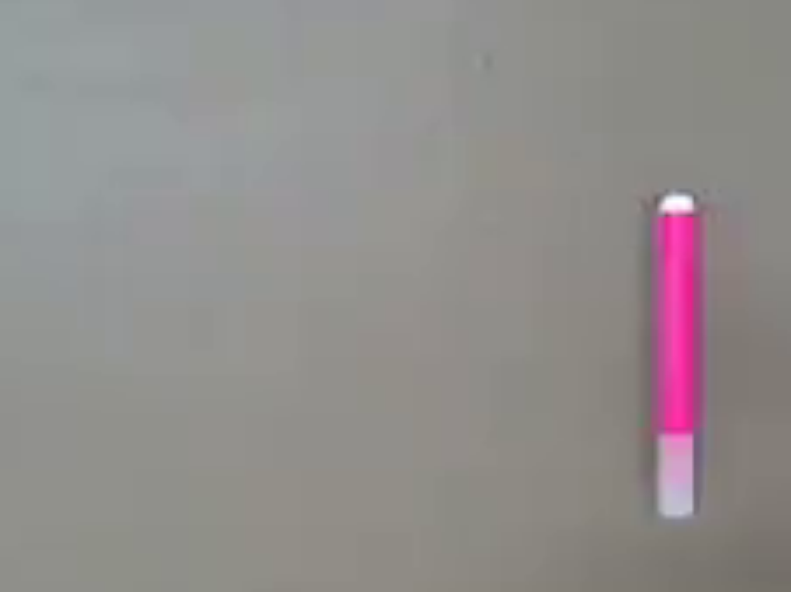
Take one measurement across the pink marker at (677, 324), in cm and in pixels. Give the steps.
Physical size ≈ 13.3 cm
Edges: (677, 194), (677, 516)
Apparent size = 516 - 194 = 322 px
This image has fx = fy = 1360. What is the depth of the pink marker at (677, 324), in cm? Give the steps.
Distance from the camera = focal length × physical size / apparent size = 1360 × 13.3 / 322 = 56.2 cm
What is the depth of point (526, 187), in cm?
55.7
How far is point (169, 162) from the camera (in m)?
0.556
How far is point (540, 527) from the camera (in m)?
0.587
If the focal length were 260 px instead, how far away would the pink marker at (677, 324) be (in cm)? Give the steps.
Distance from the camera = focal length × physical size / apparent size = 260 × 13.3 / 322 = 10.7 cm
